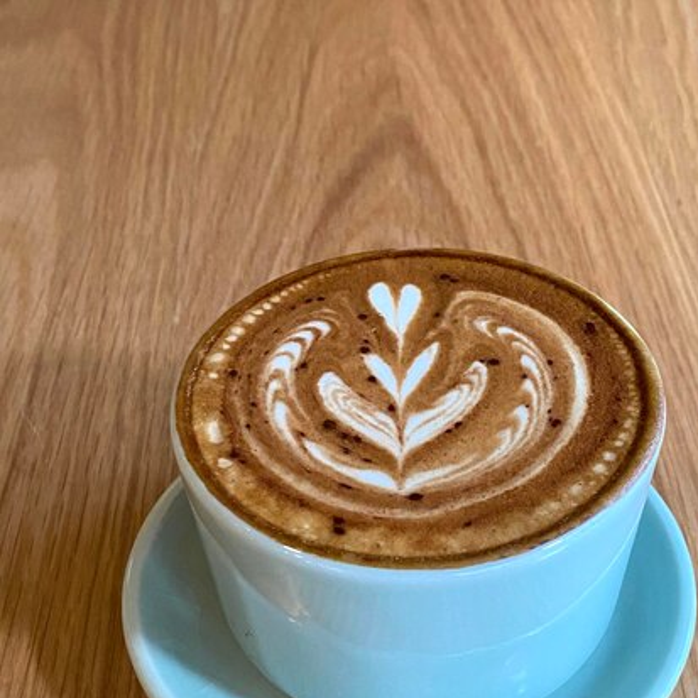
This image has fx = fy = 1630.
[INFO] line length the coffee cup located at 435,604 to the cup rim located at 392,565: 11mm
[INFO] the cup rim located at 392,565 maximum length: 101mm
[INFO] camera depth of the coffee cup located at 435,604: 318mm
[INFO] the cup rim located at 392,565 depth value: 316mm
